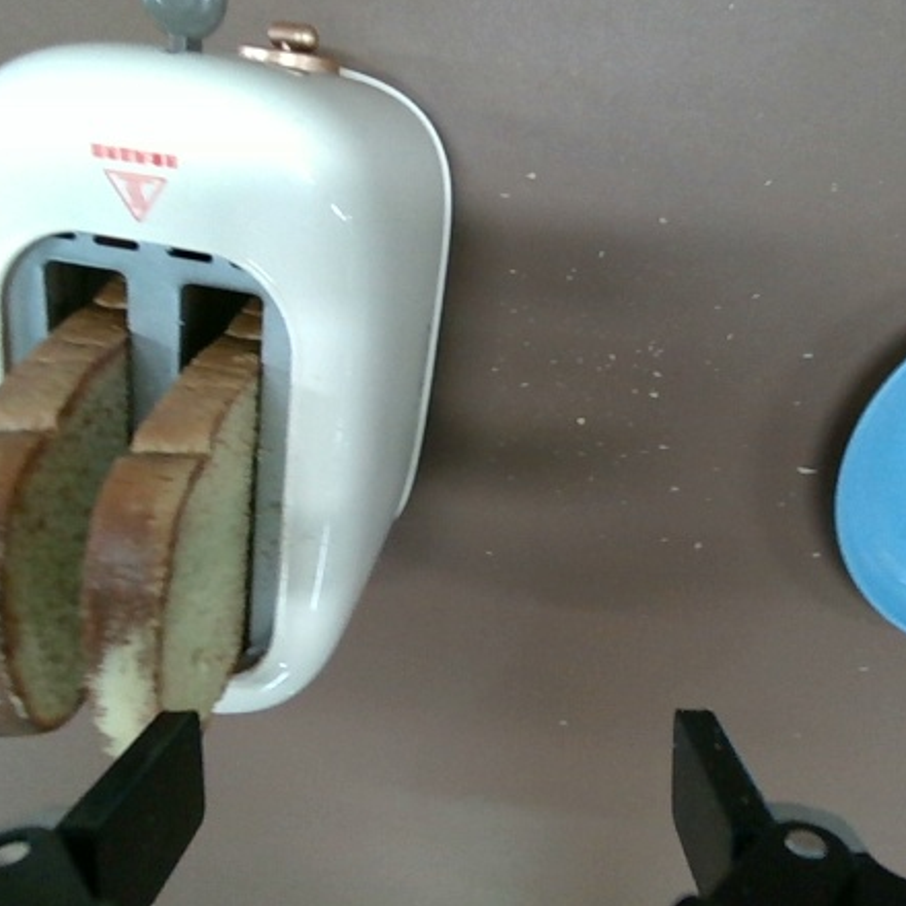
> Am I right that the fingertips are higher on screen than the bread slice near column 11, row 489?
No.
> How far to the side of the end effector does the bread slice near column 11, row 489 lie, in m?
To line the gripper up with the bread slice near column 11, row 489, it needs to move 0.103 m to the left.
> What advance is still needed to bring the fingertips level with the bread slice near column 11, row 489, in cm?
In the gripper's forward direction, the gap from the tips to the bread slice near column 11, row 489 measures 2.7 cm.
